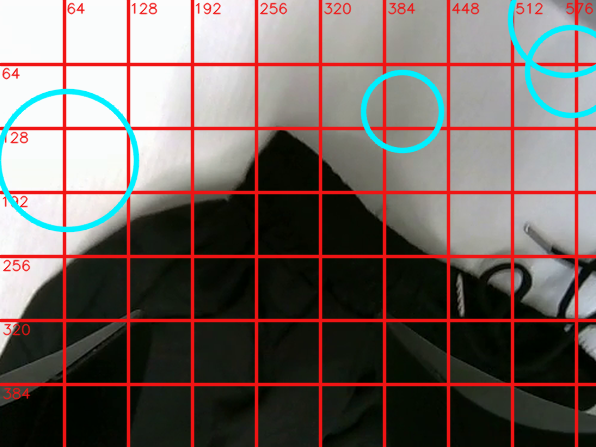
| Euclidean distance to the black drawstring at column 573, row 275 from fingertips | 0.193 meters |
